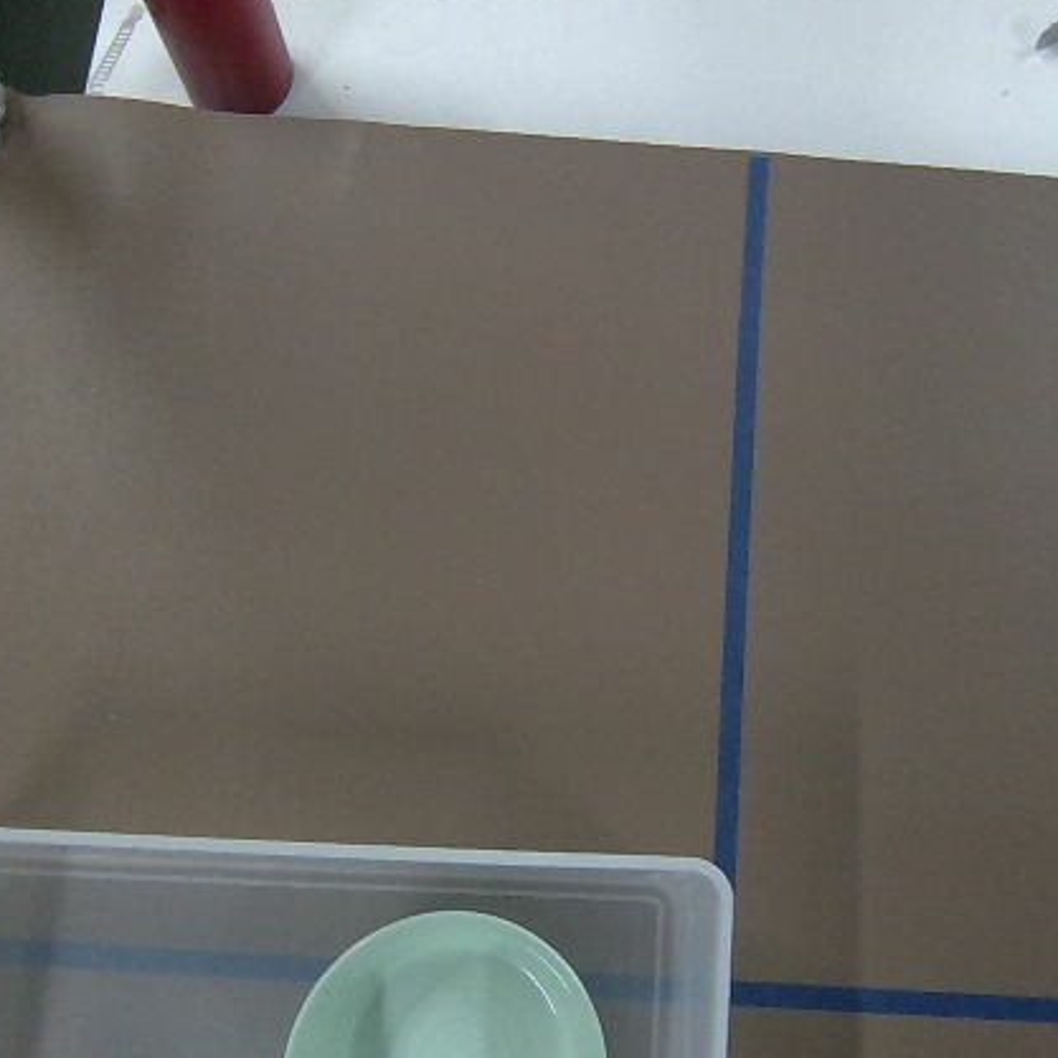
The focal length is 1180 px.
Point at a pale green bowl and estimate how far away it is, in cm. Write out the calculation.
Position in the image: (447, 1038)
Opposite edges: (293, 1035), (600, 1035)
Size in the image = 600 - 293 = 307 px
True size: about 12.1 cm
Depth = focal length * true size / size in the image = 1180 * 12.1 / 307 = 46.5 cm
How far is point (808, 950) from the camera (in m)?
0.49
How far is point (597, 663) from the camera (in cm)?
51.7
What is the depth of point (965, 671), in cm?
52.3
